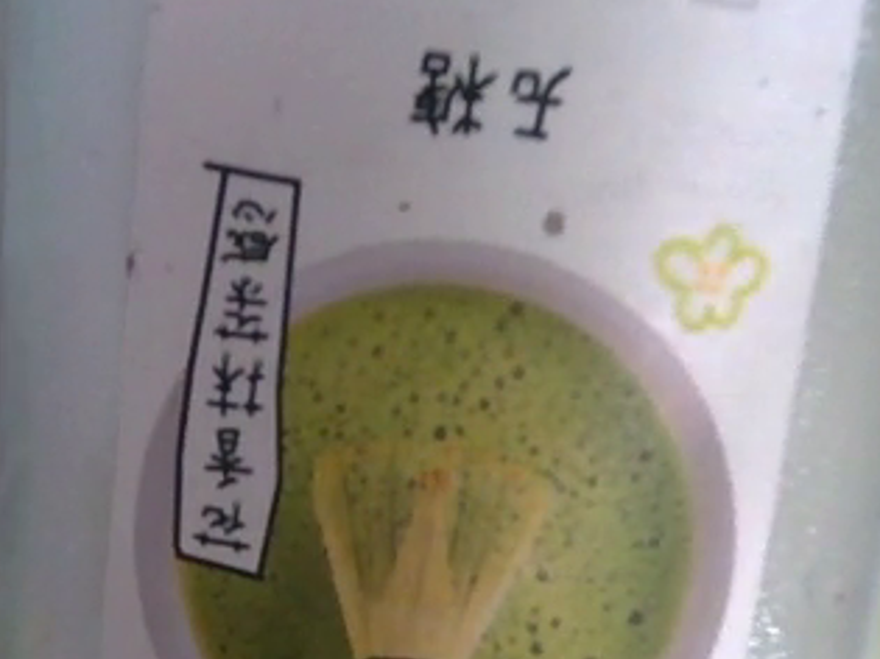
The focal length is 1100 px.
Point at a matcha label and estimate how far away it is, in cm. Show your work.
Position in the image: (493, 118)
Endpoints: (121, 446), (775, 504)
Span in the image = √((775 − 121)² + (504 − 446)²) = 657 px
Physical span ≈ 3.2 cm
Distance from the camera = focal length × physical span ÷ span in the image = 1100 × 3.2 ÷ 657 = 5.4 cm
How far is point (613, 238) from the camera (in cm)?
5.1
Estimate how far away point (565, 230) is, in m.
0.05
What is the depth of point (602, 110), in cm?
5.0
